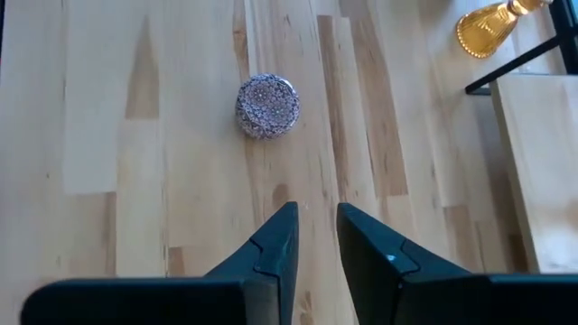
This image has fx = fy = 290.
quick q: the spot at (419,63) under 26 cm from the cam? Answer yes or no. no
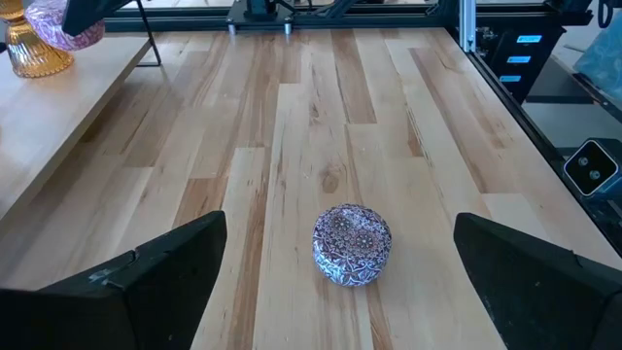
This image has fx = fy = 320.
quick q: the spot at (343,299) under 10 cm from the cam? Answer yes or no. no
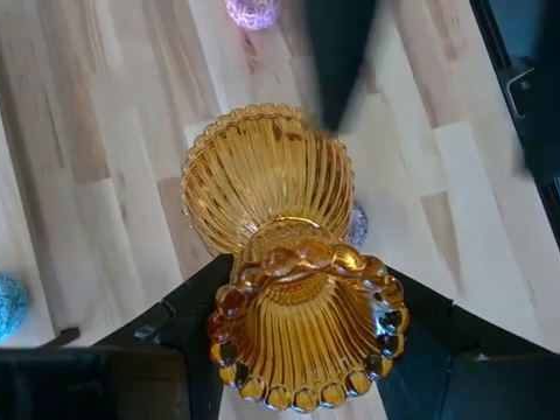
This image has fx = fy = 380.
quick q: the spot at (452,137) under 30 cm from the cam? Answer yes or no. no
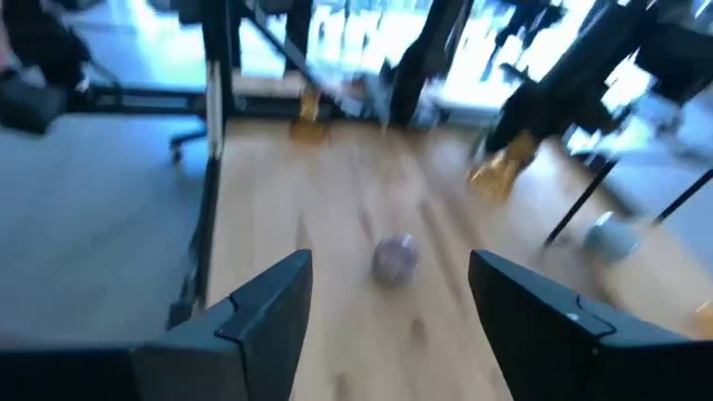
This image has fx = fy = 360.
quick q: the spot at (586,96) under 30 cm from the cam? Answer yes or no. no
